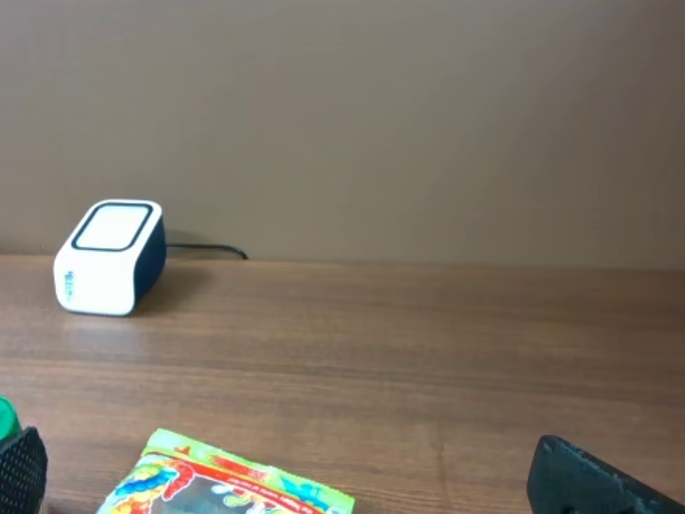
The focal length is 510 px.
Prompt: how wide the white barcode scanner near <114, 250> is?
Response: 4.3 inches

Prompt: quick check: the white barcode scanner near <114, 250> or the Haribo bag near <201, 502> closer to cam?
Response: the Haribo bag

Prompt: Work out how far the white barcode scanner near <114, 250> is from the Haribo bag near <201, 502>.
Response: 12.4 inches

